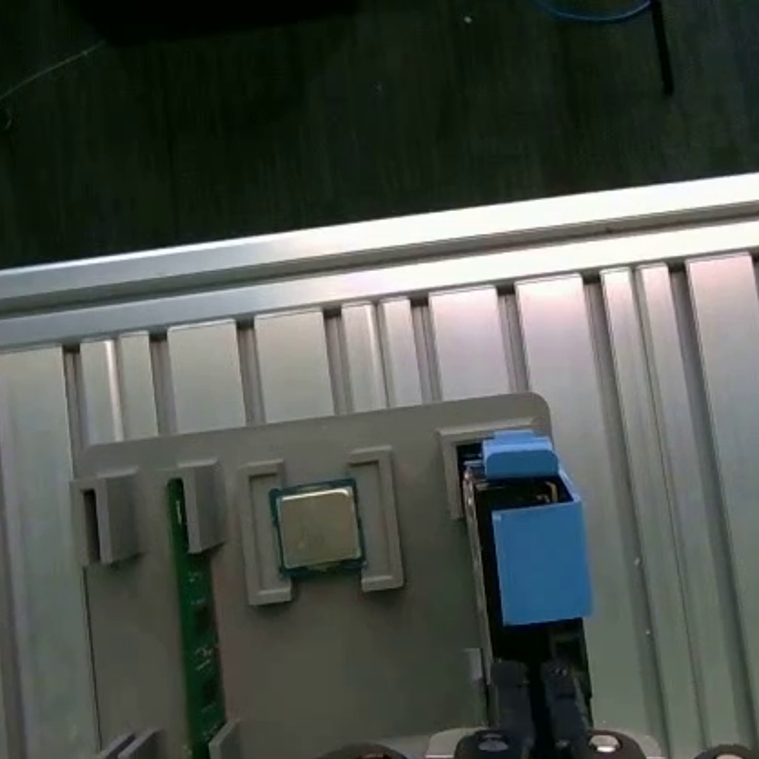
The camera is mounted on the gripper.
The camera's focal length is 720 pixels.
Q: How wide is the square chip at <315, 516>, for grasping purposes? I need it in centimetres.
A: 3.5 centimetres
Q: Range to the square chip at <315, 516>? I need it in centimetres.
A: 29.7 centimetres
